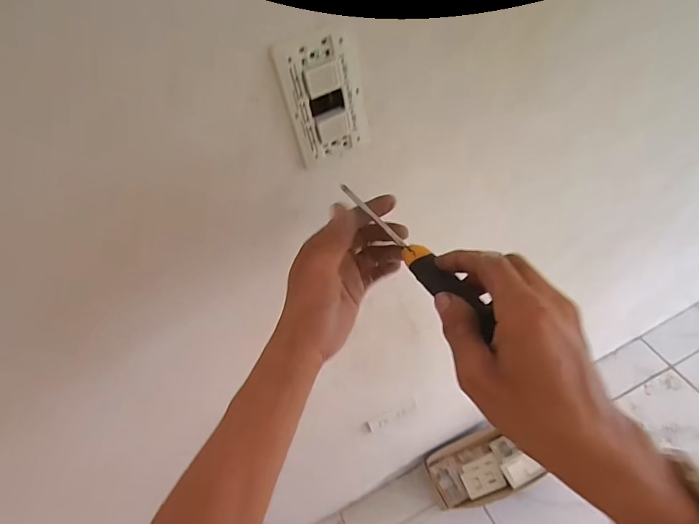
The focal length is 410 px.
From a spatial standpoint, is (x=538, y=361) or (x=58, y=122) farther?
(x=58, y=122)

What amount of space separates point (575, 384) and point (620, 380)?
61.68 inches

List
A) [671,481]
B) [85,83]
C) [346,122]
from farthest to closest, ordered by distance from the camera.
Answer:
[85,83] → [346,122] → [671,481]

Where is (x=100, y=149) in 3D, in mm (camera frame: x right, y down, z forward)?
(-266, -120, 439)

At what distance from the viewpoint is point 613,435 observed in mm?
213

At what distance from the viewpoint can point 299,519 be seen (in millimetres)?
1292

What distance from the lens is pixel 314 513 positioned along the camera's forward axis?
4.253 feet

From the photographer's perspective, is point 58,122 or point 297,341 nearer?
point 297,341

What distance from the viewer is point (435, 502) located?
1280 millimetres

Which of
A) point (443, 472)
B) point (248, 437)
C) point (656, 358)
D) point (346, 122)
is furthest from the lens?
point (656, 358)

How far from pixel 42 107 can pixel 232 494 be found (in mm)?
373

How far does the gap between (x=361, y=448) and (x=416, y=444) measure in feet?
0.582

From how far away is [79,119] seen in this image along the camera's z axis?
0.412 meters

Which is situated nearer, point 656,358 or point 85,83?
point 85,83

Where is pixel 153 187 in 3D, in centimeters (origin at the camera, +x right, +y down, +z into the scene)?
(-24.9, -9.5, 52.2)

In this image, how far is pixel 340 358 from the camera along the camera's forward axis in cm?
138.0

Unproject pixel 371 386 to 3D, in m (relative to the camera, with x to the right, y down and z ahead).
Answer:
(0.075, 0.416, 1.369)

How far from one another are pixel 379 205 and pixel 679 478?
26.3 centimetres

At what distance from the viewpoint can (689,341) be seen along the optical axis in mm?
1576

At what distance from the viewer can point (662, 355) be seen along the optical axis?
1532 millimetres

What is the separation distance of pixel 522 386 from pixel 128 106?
0.499 m

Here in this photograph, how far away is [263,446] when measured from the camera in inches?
13.01

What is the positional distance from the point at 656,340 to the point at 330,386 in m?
1.260
